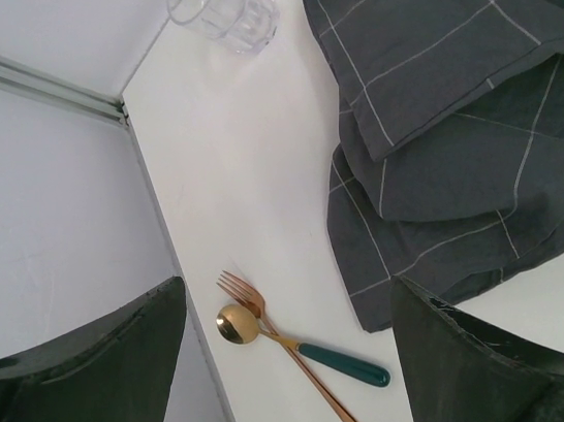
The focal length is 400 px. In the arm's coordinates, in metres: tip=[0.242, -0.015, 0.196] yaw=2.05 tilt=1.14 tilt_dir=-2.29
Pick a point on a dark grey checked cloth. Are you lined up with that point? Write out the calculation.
Dark grey checked cloth: at (473, 157)
Spot straight below the gripper: (442, 286)
Offset right in the image ≈ 0.033 m
Offset up in the image ≈ 0.080 m
Image right, in the arm's axes = (cos(yaw), sin(yaw)) = (cos(2.05), sin(2.05)) = (-0.461, 0.887)
Image up, in the arm's axes = (-sin(yaw), cos(yaw)) = (-0.887, -0.461)
Move = offset right × image right + offset up × image up = 0.033 × (-0.461, 0.887) + 0.080 × (-0.887, -0.461) = (-0.086, -0.008) m
Goal = tip + move = (0.242, -0.015) + (-0.086, -0.008) = (0.156, -0.023) m
Distance to move = √((-0.086)² + (-0.008)²) = 0.086 m
Lined up (within 0.02 m)? 0.086 ≥ 0.02, so no
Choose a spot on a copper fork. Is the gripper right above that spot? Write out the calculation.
Copper fork: at (235, 287)
Spot straight below the gripper: (442, 286)
Offset right in the image ≈ -0.221 m
Offset up in the image ≈ 0.002 m
Image right, in the arm's axes = (cos(yaw), sin(yaw)) = (cos(2.05), sin(2.05)) = (-0.461, 0.887)
Image up, in the arm's axes = (-sin(yaw), cos(yaw)) = (-0.887, -0.461)
Move = offset right × image right + offset up × image up = -0.221 × (-0.461, 0.887) + 0.002 × (-0.887, -0.461) = (0.100, -0.197) m
Goal = tip + move = (0.242, -0.015) + (0.100, -0.197) = (0.342, -0.212) m
Distance to move = √(0.100² + (-0.197)²) = 0.221 m
Lined up (within 0.02 m)? 0.221 ≥ 0.02, so no
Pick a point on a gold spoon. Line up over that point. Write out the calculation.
Gold spoon: at (238, 323)
Spot straight below the gripper: (442, 286)
Offset right in the image ≈ -0.195 m
Offset up in the image ≈ -0.033 m
Image right, in the arm's axes = (cos(yaw), sin(yaw)) = (cos(2.05), sin(2.05)) = (-0.461, 0.887)
Image up, in the arm's axes = (-sin(yaw), cos(yaw)) = (-0.887, -0.461)
Move = offset right × image right + offset up × image up = -0.195 × (-0.461, 0.887) + (-0.033) × (-0.887, -0.461) = (0.119, -0.158) m
Goal = tip + move = (0.242, -0.015) + (0.119, -0.158) = (0.361, -0.173) m
Distance to move = √(0.119² + (-0.158)²) = 0.198 m
Lined up before moving (within 0.02 m)? 0.198 ≥ 0.02, so no
